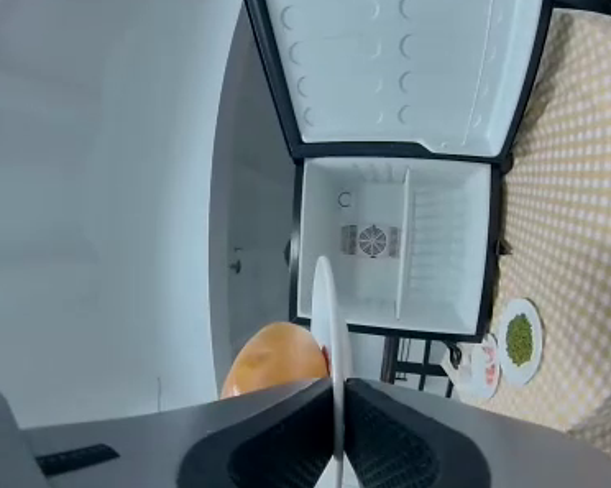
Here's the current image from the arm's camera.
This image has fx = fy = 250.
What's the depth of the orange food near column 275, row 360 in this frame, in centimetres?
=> 11.7 cm.
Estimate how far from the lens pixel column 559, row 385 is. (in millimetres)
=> 200 mm.
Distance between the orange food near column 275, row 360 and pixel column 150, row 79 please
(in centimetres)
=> 265.3 cm.
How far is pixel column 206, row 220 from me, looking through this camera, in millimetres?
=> 1624 mm.
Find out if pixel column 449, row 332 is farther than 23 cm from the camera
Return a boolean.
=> True
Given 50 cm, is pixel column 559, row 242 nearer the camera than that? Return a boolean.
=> True
